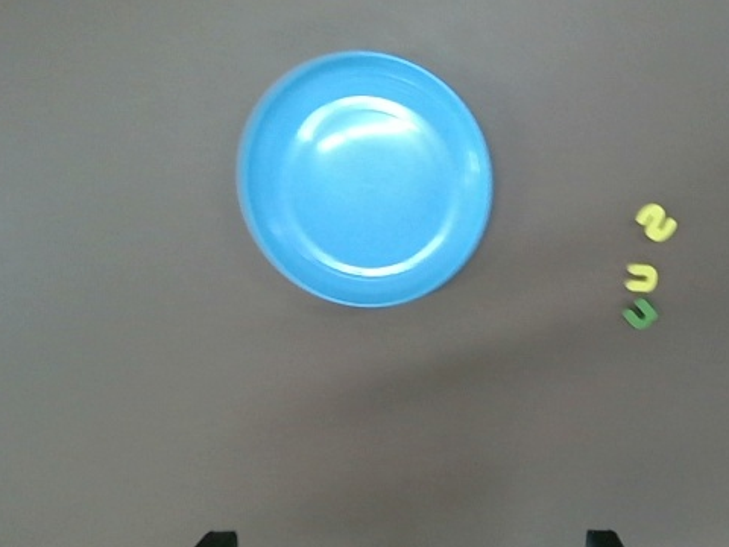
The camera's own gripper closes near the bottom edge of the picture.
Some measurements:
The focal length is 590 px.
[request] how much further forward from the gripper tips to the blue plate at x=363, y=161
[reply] The blue plate at x=363, y=161 is 327 mm ahead.
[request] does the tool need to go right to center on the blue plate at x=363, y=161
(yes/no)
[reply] no
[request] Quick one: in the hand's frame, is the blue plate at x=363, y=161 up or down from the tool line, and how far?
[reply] Looks like 163 mm up.
